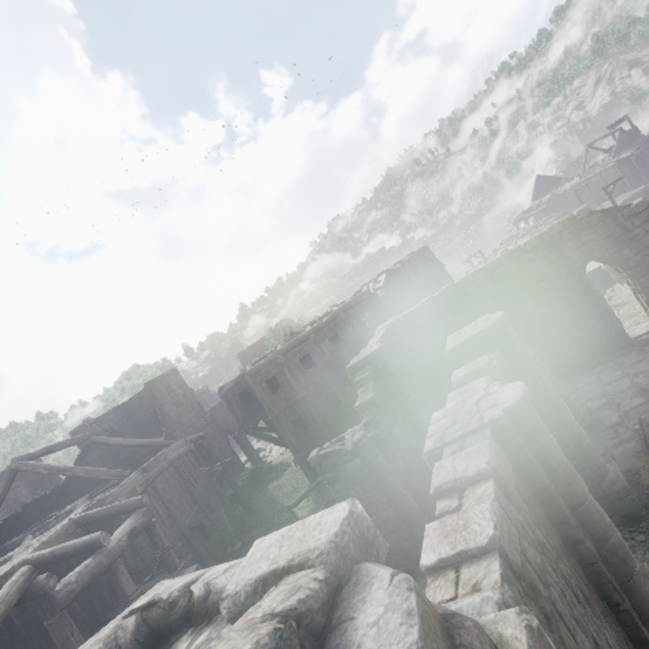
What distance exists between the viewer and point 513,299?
1934cm

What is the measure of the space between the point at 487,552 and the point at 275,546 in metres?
2.60

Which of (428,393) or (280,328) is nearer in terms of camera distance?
(428,393)

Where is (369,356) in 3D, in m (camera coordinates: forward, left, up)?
(17.03, -1.80, -1.21)

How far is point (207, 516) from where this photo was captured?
22.7 metres

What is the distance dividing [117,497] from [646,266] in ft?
76.1

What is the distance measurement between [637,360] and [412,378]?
29.3 feet

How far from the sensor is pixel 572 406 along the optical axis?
566 inches

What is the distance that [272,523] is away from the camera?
24.4 metres

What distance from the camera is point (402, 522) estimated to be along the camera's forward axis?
40.6 feet

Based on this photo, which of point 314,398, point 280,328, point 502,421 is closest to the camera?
point 502,421

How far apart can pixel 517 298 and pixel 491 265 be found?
74.7 inches

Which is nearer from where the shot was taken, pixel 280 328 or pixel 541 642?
pixel 541 642

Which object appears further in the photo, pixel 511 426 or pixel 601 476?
pixel 601 476

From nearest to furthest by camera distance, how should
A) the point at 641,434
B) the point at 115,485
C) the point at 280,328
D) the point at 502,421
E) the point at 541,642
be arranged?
the point at 541,642 < the point at 502,421 < the point at 641,434 < the point at 115,485 < the point at 280,328

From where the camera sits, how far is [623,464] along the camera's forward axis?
12415 mm

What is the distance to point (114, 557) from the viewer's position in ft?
42.8

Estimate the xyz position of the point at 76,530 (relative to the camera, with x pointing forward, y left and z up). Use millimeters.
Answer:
(15308, 8146, -6763)

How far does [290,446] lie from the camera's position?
85.3ft

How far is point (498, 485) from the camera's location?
15.8ft

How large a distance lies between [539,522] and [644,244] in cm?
1668

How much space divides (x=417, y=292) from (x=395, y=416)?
110 feet

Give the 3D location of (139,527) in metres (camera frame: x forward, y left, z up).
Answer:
(14.52, 5.79, -6.38)
